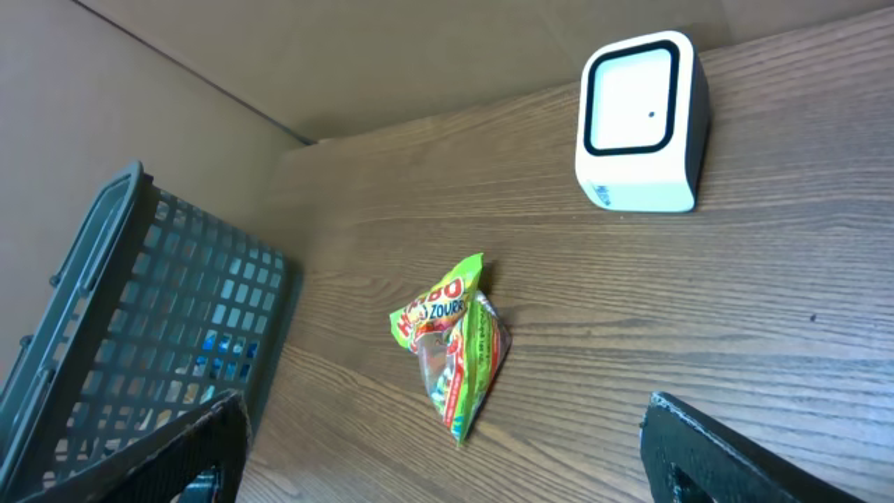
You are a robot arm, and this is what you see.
With the green-and-yellow snack bag at column 449, row 329 as the reference, the white scanner lies to the right in the picture.
the location of the white scanner at column 644, row 118 relative to the grey basket at column 162, row 329, in camera left/right, up/down, forward/back: 51.2 centimetres right, 20.2 centimetres up and 22.7 centimetres back
For the white scanner versus the green-and-yellow snack bag at column 449, row 329 in the camera frame, the vertical direction is up.
